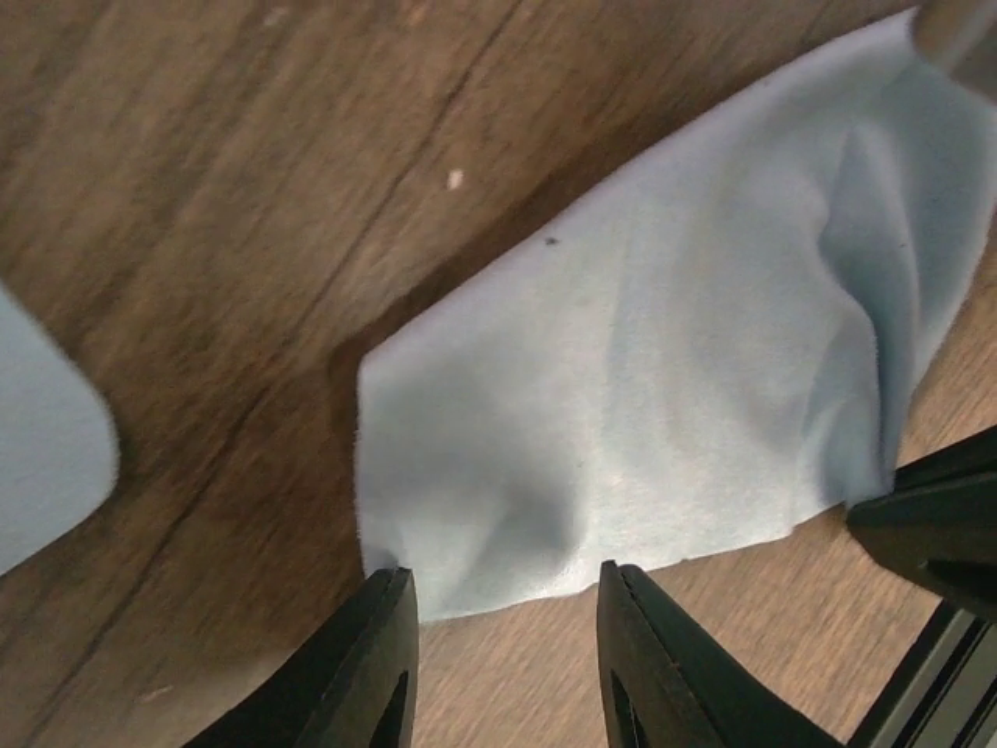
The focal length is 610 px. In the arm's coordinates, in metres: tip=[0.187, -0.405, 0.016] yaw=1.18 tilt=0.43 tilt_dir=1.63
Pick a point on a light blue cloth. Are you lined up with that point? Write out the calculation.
Light blue cloth: pixel (670, 381)
Where the gripper would land: (492, 579)
Gap right in the image ≈ 0.033 m
Gap up in the image ≈ 0.031 m
Image right, in the arm's axes = (cos(yaw), sin(yaw)) = (cos(1.18), sin(1.18)) = (0.381, 0.925)
Image up, in the arm's axes = (-sin(yaw), cos(yaw)) = (-0.925, 0.381)
Move = gap right * image right + gap up * image up = 0.033 * (0.381, 0.925) + 0.031 * (-0.925, 0.381) = (-0.016, 0.042) m
Goal = tip + move = (0.187, -0.405) + (-0.016, 0.042) = (0.171, -0.363) m
Distance to move = sqrt((-0.016)^2 + 0.042^2) = 0.045 m
Lined up (within 0.02 m)? 0.045 >= 0.02, so no
